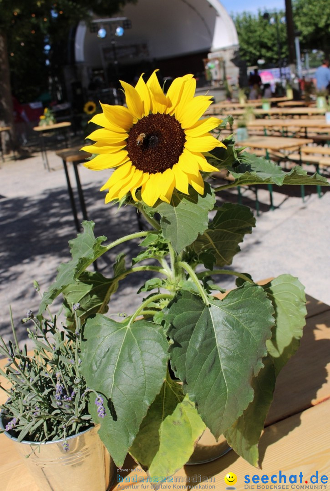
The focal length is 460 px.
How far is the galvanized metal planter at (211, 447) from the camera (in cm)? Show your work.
Endpoints: (207, 428), (187, 465)
Real span ≈ 9.7 cm
Apparent span = √((207 − 187)² + (465 − 428)²) = 42 px
Distance from the camera = focal length × real span / apparent span = 460 × 9.7 / 42 = 106.2 cm
